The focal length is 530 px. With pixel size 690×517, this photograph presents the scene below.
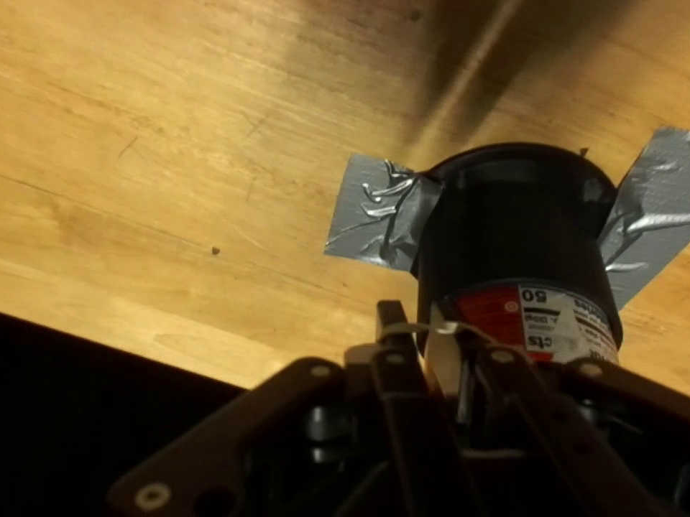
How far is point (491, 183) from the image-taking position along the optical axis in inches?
9.06

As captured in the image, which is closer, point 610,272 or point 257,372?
point 610,272

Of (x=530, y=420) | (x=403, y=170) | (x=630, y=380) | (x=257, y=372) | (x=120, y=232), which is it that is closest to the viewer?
(x=530, y=420)

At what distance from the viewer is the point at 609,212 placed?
0.247m

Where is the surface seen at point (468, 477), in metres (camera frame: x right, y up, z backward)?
(0.019, -0.033, -0.080)

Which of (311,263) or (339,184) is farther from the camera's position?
(311,263)

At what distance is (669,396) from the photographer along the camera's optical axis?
0.369ft

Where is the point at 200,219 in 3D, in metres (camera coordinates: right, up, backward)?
(-0.078, 0.021, -0.283)

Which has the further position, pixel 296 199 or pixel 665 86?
pixel 296 199

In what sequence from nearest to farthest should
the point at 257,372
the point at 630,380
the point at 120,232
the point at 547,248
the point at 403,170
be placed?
the point at 630,380
the point at 547,248
the point at 403,170
the point at 120,232
the point at 257,372

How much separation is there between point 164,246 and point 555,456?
25.9cm

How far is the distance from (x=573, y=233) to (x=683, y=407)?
0.119 m

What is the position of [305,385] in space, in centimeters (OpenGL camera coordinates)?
(-0.9, -2.7, -11.3)

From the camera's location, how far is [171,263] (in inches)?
12.35

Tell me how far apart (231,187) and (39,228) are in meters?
0.130

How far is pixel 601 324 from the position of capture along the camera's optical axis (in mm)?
191

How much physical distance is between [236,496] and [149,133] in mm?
200

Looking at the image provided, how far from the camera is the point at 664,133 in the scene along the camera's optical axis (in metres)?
0.220

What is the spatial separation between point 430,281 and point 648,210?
113 mm

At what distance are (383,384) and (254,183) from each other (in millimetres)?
168

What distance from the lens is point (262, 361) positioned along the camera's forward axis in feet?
1.272

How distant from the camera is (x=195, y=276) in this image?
321 millimetres

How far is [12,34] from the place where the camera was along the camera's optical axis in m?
0.214
